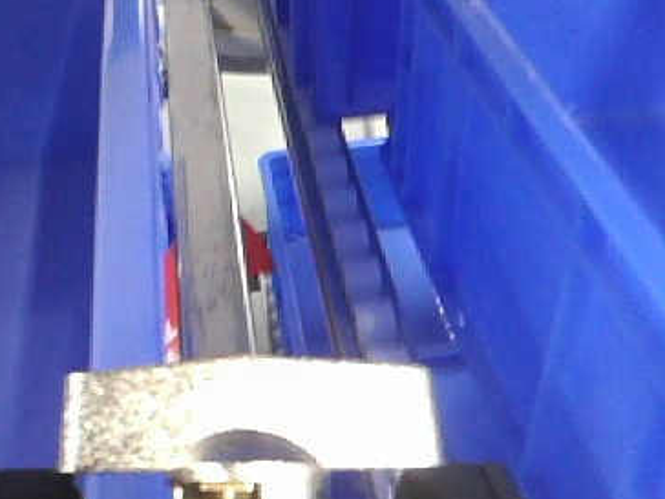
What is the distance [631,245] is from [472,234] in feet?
0.55

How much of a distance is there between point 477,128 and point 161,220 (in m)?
0.19

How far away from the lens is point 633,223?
0.27m

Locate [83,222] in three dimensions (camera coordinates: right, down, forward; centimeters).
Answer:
(-14.4, -1.6, 51.3)

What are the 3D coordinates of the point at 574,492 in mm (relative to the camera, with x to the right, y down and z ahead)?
(84, 85, 329)

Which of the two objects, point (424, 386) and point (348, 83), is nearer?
point (424, 386)

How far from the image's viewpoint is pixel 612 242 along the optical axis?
27.2cm

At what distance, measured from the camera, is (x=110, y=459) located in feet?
0.34

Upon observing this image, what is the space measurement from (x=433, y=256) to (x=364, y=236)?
0.167ft

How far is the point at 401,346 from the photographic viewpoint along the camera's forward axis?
1.566 ft

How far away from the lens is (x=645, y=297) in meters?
0.25

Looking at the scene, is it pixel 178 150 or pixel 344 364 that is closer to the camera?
pixel 344 364

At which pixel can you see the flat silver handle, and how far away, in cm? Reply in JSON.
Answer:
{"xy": [249, 417], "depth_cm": 11.0}

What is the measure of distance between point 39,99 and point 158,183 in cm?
29.6

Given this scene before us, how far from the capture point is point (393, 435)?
0.11 m

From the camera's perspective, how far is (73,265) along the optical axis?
48.3 centimetres

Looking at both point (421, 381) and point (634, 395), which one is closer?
point (421, 381)

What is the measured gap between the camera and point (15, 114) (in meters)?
0.53
